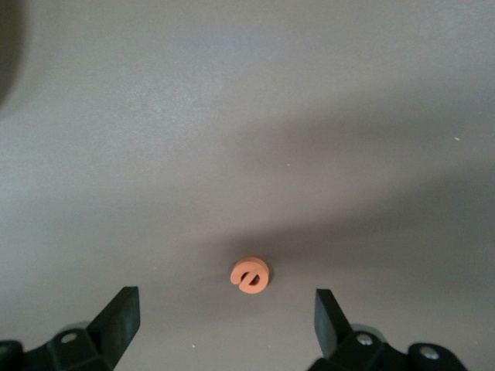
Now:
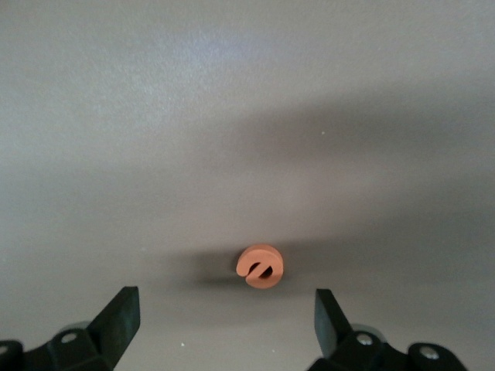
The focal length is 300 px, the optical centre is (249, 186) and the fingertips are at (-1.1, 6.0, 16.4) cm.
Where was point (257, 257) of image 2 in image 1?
[247, 268]
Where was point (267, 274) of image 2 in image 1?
[256, 281]
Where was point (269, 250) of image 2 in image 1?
[256, 261]
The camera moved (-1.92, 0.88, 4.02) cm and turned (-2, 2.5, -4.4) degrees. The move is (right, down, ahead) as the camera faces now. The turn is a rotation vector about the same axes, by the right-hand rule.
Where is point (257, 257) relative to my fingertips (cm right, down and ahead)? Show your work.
Match in image 1: (247, 268)
Lens distortion: small
With the camera's turn undone = (247, 268) rotated by (2, -2.5, 4.4) degrees = (228, 256)
Parallax in x = 228 - 257 = -29 px
Pixels from centre = 228 - 249 = -21 px
Depth = (focal length · move right - pixels from centre · move ahead) / parallax = (300 · (-1.92) - (-21) · 4.02) / (-29) = (-576 - (-84.42)) / (-29) = -491.58 / (-29) = 17.0 cm
Right of the camera = (x - centre x) · depth / focal length = (257 - 249) · 17.0 / 300 = 0.5 cm
Down from the camera = (y - centre y) · depth / focal length = (257 - 186) · 17.0 / 300 = 4.0 cm
Offset = (right, down, depth) - fingertips = (0.5, 4.0, 17.0) - (-1.1, 6.0, 16.4) = (1.6, -2.0, 0.6) cm
Would closing now pinch that exact spot? no
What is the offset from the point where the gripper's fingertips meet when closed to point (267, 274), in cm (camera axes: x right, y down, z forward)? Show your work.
Match in image 1: (256, 281)
Lens distortion: small
With the camera's turn undone = (256, 281) rotated by (2, -2.5, 4.4) degrees = (236, 269)
Parallax in x = 236 - 267 = -31 px
Pixels from centre = 236 - 249 = -13 px
Depth = (focal length · move right - pixels from centre · move ahead) / parallax = (300 · (-1.92) - (-13) · 4.02) / (-31) = (-576 - (-52.26)) / (-31) = -523.74 / (-31) = 16.9 cm
Right of the camera = (x - centre x) · depth / focal length = (267 - 249) · 16.9 / 300 = 1.0 cm
Down from the camera = (y - centre y) · depth / focal length = (274 - 186) · 16.9 / 300 = 5.0 cm
Offset = (right, down, depth) - fingertips = (1.0, 5.0, 16.9) - (-1.1, 6.0, 16.4) = (2.1, -1.0, 0.5) cm
Would closing now pinch that exact spot? maybe
